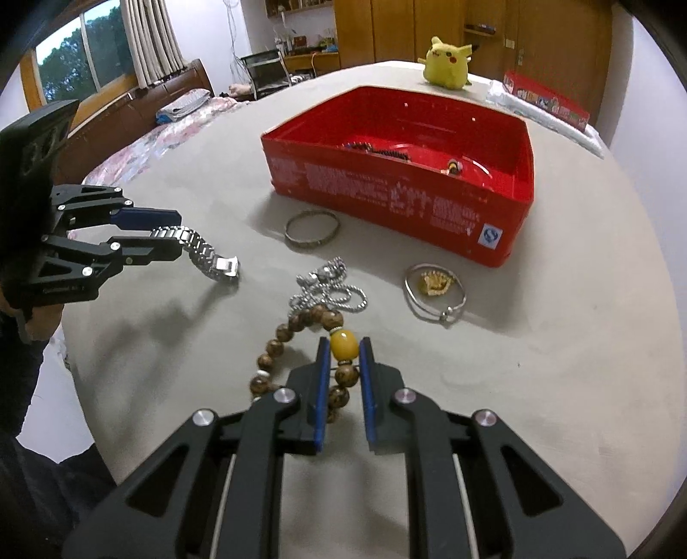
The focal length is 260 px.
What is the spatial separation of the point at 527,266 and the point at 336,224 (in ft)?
0.58

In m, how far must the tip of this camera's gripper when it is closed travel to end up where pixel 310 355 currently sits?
0.04

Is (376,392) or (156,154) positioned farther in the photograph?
(156,154)

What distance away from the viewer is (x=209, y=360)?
163mm

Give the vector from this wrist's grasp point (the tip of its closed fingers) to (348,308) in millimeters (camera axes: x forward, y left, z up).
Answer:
(51, -1, 18)

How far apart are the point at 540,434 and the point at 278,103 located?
2.347 feet

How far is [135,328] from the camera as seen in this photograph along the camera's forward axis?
0.18 m

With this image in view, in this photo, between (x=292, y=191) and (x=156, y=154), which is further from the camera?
(x=156, y=154)

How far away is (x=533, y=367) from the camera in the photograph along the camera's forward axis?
14.0 centimetres

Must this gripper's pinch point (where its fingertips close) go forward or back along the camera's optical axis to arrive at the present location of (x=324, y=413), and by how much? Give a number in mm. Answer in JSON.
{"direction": "back", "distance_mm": 51}

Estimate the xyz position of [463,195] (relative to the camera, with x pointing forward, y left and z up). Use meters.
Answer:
(0.161, -0.081, 0.060)

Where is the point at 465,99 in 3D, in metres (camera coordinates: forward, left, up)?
(0.482, -0.299, 0.451)

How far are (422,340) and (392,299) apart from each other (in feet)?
0.12

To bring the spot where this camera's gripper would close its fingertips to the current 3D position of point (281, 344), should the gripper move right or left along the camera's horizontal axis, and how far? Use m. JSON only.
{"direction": "left", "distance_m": 0.040}

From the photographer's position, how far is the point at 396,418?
0.07 m

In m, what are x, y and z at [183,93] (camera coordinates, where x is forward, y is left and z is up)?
(1.682, 1.549, 1.816)

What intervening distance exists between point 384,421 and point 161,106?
9.240 ft

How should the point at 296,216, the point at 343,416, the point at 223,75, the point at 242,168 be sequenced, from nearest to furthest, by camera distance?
the point at 343,416 → the point at 296,216 → the point at 242,168 → the point at 223,75

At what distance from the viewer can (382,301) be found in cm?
18.2

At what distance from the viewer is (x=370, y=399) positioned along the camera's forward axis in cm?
8.1

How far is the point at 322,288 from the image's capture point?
19.0cm

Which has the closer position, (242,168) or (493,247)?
(493,247)

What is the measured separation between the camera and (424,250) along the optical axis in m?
0.21

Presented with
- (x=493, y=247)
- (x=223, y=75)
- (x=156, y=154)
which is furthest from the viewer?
(x=223, y=75)

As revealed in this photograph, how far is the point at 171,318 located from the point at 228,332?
62 millimetres

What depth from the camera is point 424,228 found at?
202 millimetres
